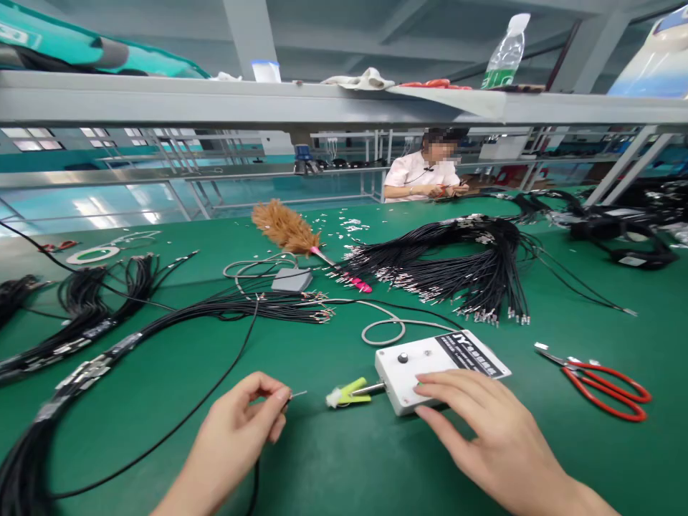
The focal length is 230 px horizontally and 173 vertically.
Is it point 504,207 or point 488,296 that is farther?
point 504,207

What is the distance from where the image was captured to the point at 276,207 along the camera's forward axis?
0.90 metres

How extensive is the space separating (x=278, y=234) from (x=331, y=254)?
21.8 cm

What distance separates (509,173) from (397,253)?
4.62 meters

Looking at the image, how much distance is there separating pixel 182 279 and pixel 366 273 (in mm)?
479

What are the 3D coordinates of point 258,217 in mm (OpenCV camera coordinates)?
(-328, -207, 885)

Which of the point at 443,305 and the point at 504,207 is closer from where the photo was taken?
the point at 443,305

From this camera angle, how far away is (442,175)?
1304 mm

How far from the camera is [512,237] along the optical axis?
1.955 feet

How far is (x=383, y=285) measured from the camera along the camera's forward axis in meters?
0.53

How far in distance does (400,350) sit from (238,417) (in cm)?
21.2

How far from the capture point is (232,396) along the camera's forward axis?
22.6cm

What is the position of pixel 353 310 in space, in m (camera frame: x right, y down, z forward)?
(0.019, 0.144, 0.469)

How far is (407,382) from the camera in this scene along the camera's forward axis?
0.922 feet

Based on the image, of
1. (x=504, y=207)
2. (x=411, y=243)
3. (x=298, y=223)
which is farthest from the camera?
(x=504, y=207)

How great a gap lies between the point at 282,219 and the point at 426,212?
26.49 inches

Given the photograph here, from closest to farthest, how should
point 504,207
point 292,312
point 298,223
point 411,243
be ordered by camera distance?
point 292,312 → point 411,243 → point 298,223 → point 504,207

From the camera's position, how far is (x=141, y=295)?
21.55 inches

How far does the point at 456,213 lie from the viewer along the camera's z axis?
3.485ft

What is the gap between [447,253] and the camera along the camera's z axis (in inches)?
27.07

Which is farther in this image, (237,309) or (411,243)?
(411,243)

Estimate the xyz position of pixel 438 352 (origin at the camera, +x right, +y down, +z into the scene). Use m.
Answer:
(0.135, 0.180, 0.316)

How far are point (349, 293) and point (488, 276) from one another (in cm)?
34.3
